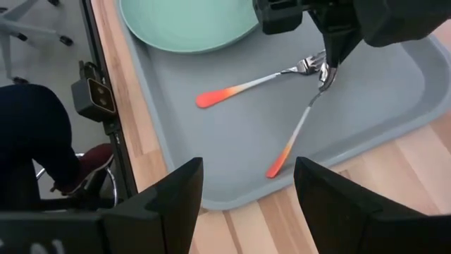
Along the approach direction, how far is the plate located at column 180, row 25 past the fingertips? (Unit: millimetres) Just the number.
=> 289
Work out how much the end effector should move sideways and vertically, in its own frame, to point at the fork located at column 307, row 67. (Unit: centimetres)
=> right: 9.3, up: 2.6
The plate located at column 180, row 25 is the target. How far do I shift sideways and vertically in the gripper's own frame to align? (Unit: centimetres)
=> left: 8.5, up: 8.1
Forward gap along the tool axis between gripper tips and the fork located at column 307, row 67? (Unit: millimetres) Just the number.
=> 215
